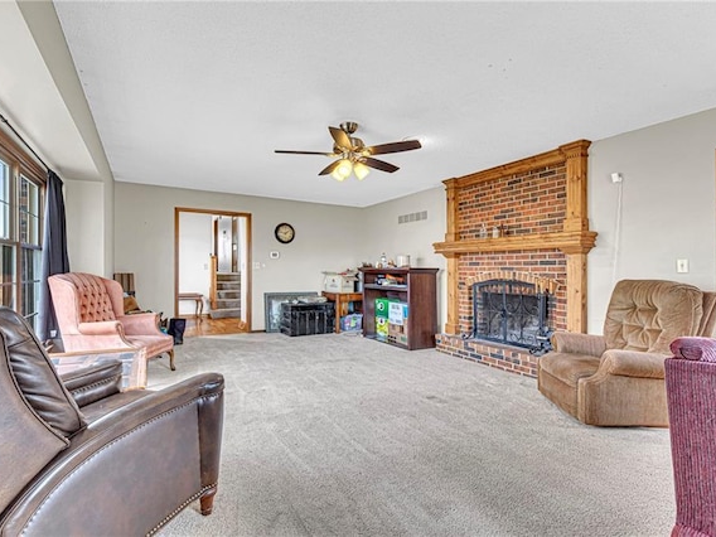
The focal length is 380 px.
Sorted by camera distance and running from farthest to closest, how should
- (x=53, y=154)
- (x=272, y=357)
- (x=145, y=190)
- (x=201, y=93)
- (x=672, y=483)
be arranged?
(x=145, y=190), (x=272, y=357), (x=53, y=154), (x=201, y=93), (x=672, y=483)

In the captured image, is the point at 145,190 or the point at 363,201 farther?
the point at 363,201

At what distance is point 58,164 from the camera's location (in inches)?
137

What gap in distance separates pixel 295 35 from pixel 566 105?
2101mm

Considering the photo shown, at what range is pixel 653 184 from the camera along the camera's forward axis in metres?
3.30

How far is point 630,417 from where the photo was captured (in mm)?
2580

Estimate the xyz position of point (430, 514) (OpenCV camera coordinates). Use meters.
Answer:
(0.31, 1.07, 1.66)

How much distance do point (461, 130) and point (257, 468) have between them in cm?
305

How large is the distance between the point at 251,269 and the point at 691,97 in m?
5.61

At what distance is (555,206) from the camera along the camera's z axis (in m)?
4.07

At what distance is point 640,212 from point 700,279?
0.70 meters

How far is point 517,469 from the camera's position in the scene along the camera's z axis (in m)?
2.04

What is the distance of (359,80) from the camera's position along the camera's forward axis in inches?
96.7

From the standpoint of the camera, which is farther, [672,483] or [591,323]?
[591,323]

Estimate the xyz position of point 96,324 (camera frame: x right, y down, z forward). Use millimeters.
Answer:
(-2207, 473, 3135)

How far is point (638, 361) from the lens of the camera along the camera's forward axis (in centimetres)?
256

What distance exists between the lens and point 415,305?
17.1 ft

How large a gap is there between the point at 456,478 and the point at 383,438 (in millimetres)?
564

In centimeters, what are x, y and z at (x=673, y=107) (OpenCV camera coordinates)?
(239, -122, 296)

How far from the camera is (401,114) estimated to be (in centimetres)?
301

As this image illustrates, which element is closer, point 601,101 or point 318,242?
point 601,101

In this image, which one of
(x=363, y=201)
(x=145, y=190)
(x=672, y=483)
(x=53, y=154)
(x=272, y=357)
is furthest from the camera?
(x=363, y=201)

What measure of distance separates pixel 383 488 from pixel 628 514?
3.50ft
